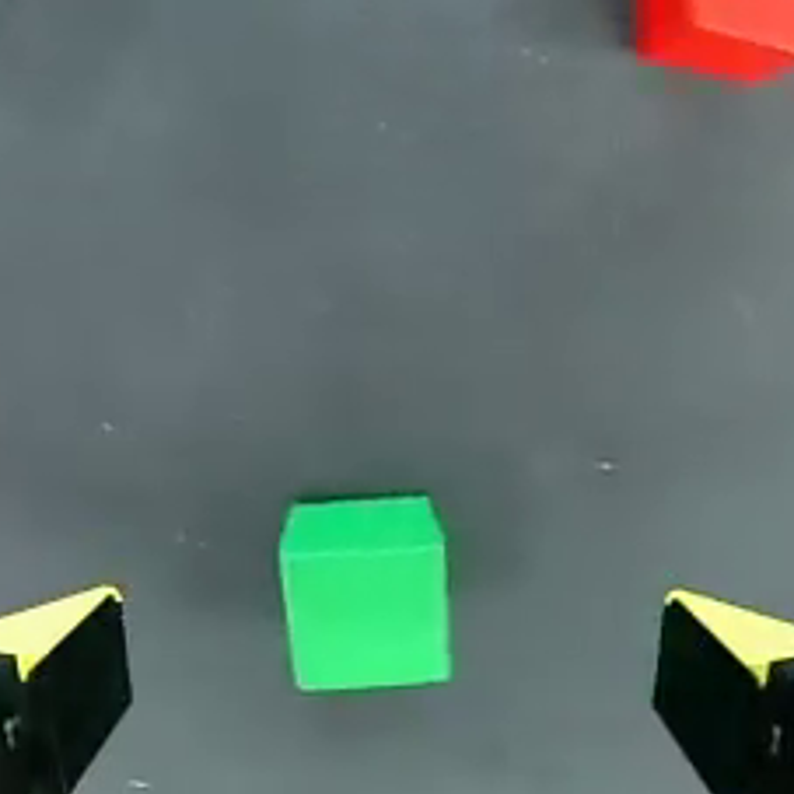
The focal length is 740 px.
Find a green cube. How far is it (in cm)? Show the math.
Position in the image: (362, 561)
Endpoints: (286, 599), (446, 588)
Apparent span = √((446 - 286)² + (599 - 588)²) = 160 px
Physical span ≈ 2.9 cm
Depth = focal length · physical span / apparent span = 740 · 2.9 / 160 = 13.4 cm
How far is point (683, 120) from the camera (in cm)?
15.0
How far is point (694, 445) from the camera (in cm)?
15.7
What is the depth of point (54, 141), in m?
0.14
